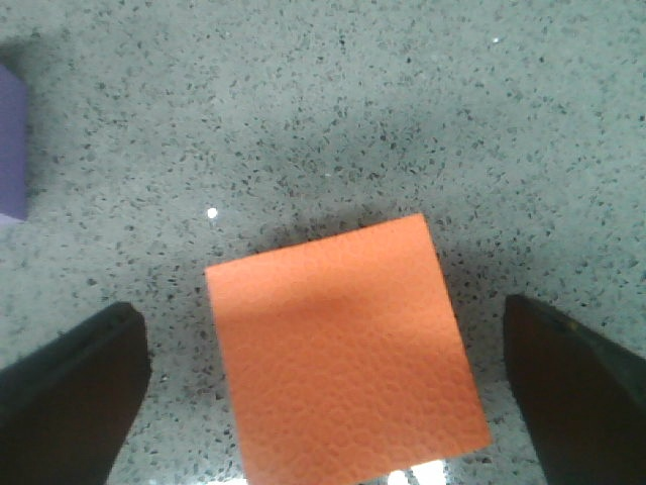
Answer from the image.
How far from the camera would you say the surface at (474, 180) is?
The surface at (474, 180) lies at roughly 19.8 cm from the camera.
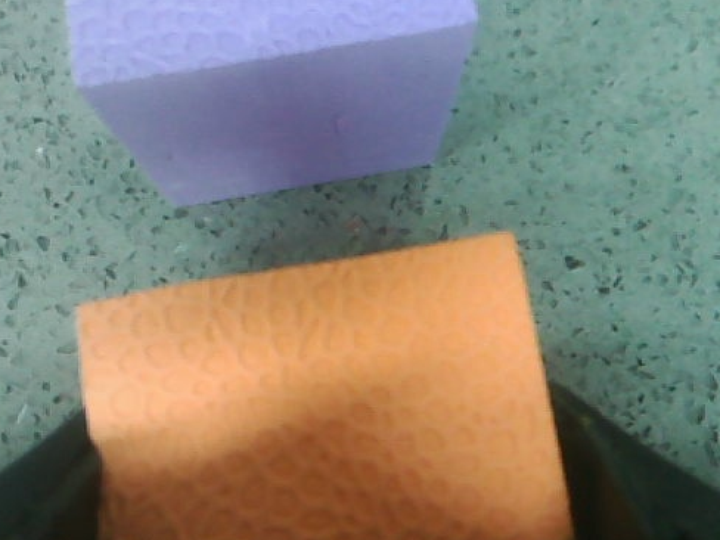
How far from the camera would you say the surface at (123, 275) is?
The surface at (123, 275) lies at roughly 16.1 cm from the camera.
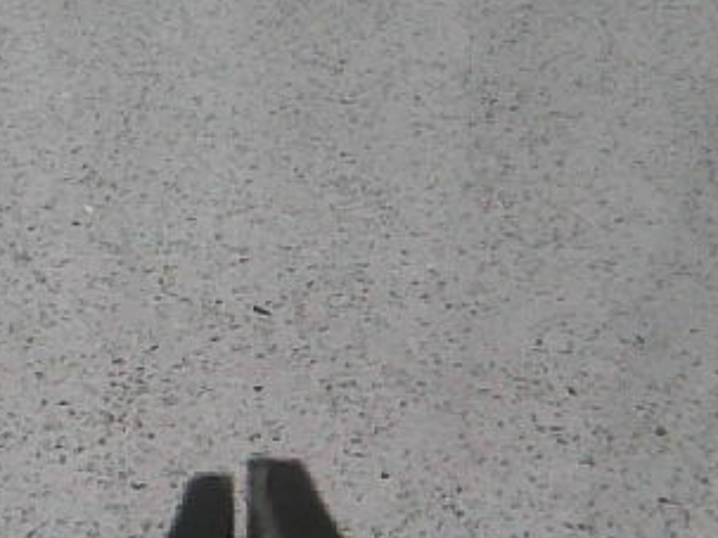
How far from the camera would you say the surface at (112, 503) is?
The surface at (112, 503) lies at roughly 32.4 cm from the camera.
